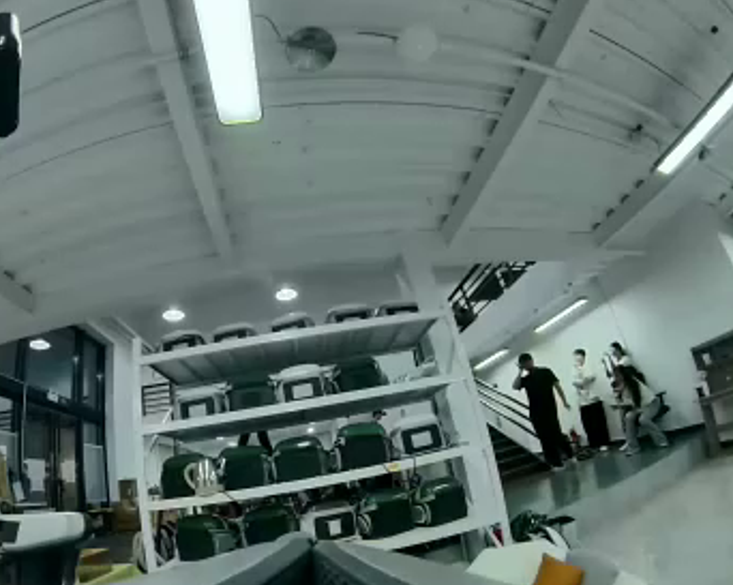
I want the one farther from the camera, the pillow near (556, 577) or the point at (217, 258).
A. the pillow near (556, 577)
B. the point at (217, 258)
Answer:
B
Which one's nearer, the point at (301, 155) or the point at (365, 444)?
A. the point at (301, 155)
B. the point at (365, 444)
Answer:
B
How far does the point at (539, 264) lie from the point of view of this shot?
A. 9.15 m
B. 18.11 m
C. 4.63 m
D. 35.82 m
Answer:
C
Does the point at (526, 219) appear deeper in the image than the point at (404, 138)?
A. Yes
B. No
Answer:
A
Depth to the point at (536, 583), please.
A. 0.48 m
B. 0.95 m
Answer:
B
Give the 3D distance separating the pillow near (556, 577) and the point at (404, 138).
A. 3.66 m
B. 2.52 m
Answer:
B
